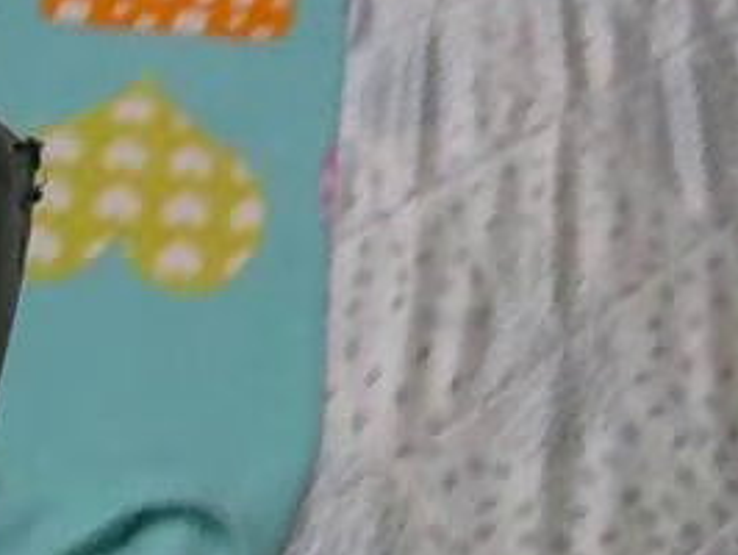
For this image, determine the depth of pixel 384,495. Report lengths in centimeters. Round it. 47 cm.
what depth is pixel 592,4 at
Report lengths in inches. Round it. 26 in.
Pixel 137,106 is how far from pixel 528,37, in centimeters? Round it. 22 cm.
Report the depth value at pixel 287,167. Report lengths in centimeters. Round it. 56 cm.
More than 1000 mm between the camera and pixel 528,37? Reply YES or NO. NO.
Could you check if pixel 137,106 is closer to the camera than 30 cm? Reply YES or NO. NO.
